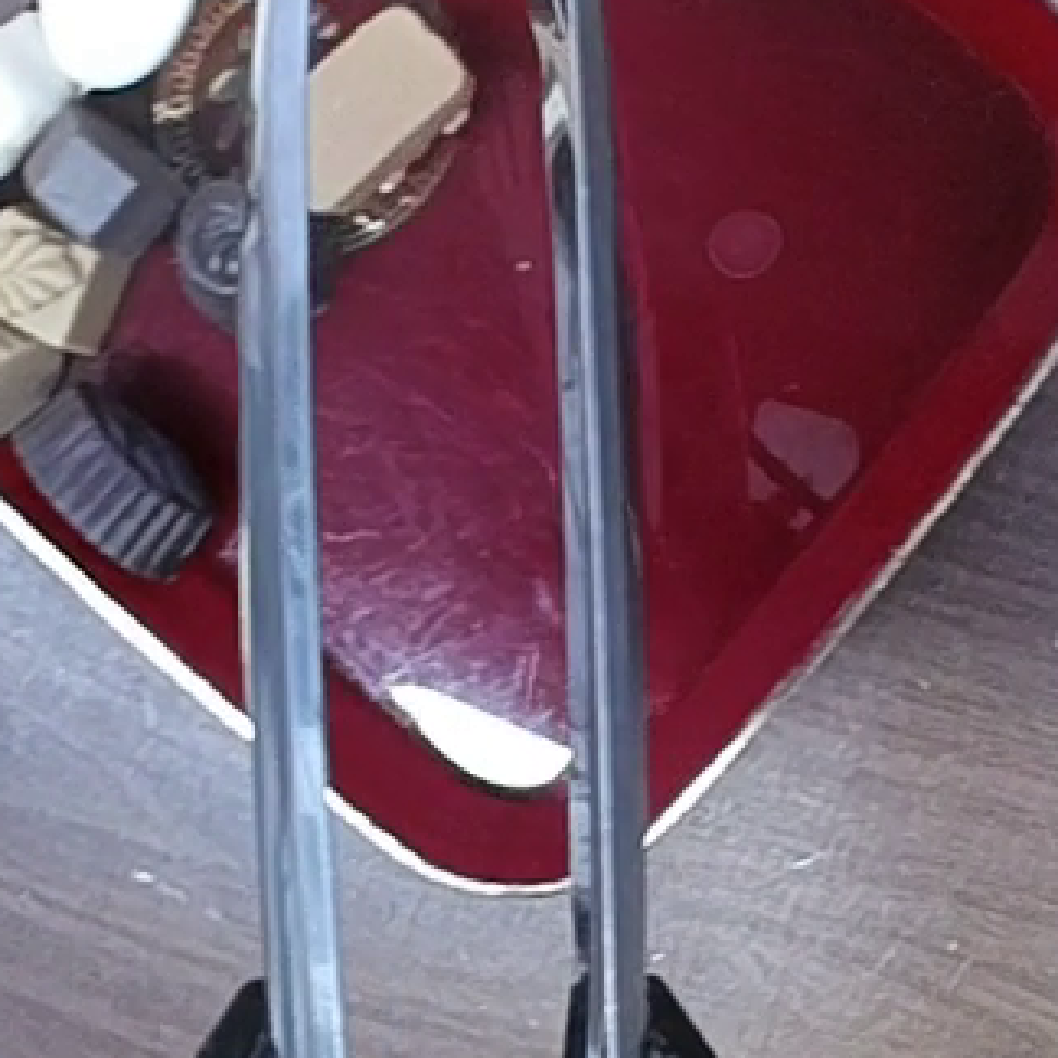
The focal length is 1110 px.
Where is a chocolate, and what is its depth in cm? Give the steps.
Position in the image: (112, 475)
Edge pixels: (46, 408), (191, 554)
Apparent size = √((191 − 46)² + (554 − 408)²) = 206 px
Real size ≈ 3.4 cm
Distance from the camera = focal length × real size ÷ apparent size = 1110 × 3.4 ÷ 206 = 18.3 cm
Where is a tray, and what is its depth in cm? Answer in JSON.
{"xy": [883, 145], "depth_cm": 16.4}
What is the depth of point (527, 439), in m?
0.180
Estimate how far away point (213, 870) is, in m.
0.200
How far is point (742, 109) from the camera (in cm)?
16.8
